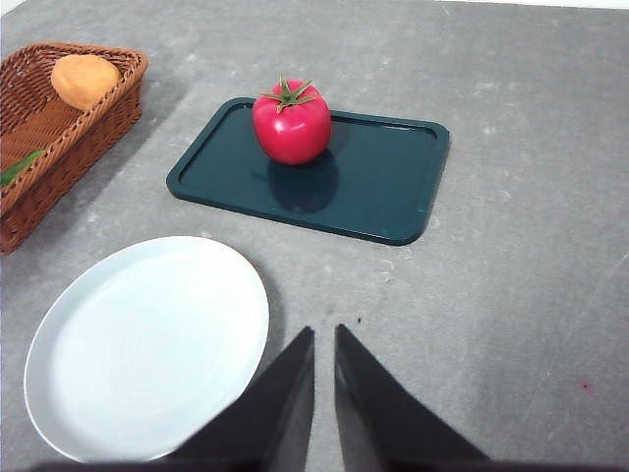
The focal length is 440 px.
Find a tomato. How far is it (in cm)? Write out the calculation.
Position in the image: (291, 115)
Edge pixels: (271, 91), (315, 157)
Span in pixels = √((315 − 271)² + (157 − 91)²) = 79 px
Physical span ≈ 7.6 cm
Distance = focal length × physical span ÷ span in pixels = 440 × 7.6 ÷ 79 = 42.3 cm
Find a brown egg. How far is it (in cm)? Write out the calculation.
Position in the image: (82, 78)
Edge pixels: (61, 97), (101, 57)
Span in pixels = √((101 − 61)² + (97 − 57)²) = 57 px
Physical span ≈ 6.4 cm
Distance = focal length × physical span ÷ span in pixels = 440 × 6.4 ÷ 57 = 49.4 cm
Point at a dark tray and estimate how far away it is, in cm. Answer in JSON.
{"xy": [370, 187], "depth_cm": 42.5}
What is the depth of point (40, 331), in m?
0.345
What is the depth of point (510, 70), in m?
0.522
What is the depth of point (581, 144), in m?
0.436
